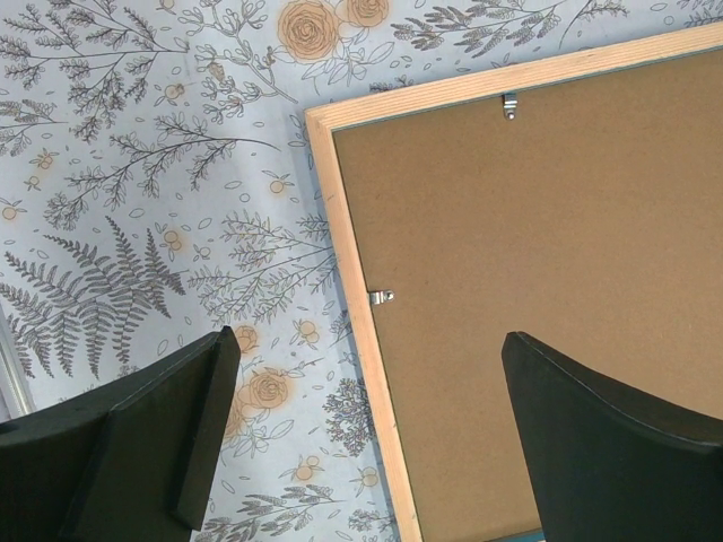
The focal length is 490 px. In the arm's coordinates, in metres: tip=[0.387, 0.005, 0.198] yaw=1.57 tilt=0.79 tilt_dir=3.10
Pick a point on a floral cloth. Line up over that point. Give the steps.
Floral cloth: pixel (120, 106)
Spot straight below the gripper: (361, 282)
Gap right in the picture ≈ -0.157 m
Gap up in the picture ≈ 0.113 m
Picture right, in the arm's axes = (cos(yaw), sin(yaw)) = (cos(1.57), sin(1.57)) = (0.001, 1.000)
Picture up, in the arm's axes = (-sin(yaw), cos(yaw)) = (-1.000, 0.001)
Move = gap right × picture right + gap up × picture up = -0.157 × (0.001, 1.000) + 0.113 × (-1.000, 0.001) = (-0.113, -0.157) m
Target = tip + move = (0.387, 0.005) + (-0.113, -0.157) = (0.274, -0.152) m
Distance to move = √((-0.113)² + (-0.157)²) = 0.193 m
Lined up before the move (within 0.02 m)? 0.193 ≥ 0.02, so no
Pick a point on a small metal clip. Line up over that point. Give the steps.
Small metal clip: pixel (510, 98)
Spot straight below the gripper: (361, 282)
Gap right in the picture ≈ 0.095 m
Gap up in the picture ≈ 0.119 m
Picture right, in the arm's axes = (cos(yaw), sin(yaw)) = (cos(1.57), sin(1.57)) = (0.001, 1.000)
Picture up, in the arm's axes = (-sin(yaw), cos(yaw)) = (-1.000, 0.001)
Move = gap right × picture right + gap up × picture up = 0.095 × (0.001, 1.000) + 0.119 × (-1.000, 0.001) = (-0.119, 0.095) m
Target = tip + move = (0.387, 0.005) + (-0.119, 0.095) = (0.268, 0.100) m
Distance to move = √((-0.119)² + 0.095²) = 0.152 m
Lined up before the move (within 0.02 m)? 0.152 ≥ 0.02, so no
